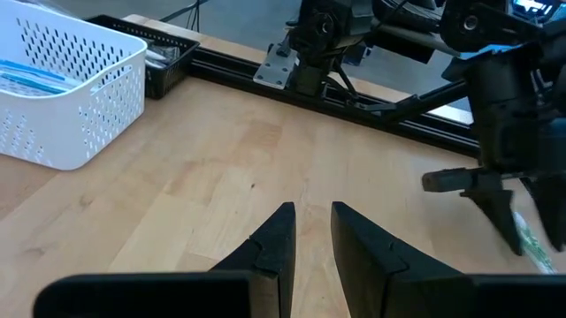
how far left-right is the white basket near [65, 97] relative to the hand
Report lengths in millimetres. Just the number. Count right as positive. -175
From the wrist camera's point of view, how high or low is the white basket relative to the gripper's aim? Report lengths in millimetres. Just the number. Use signs: + is down. -28
Distance from the jaw tips to the white basket along the approach axis? Report lengths in millimetres. Just the number. 119
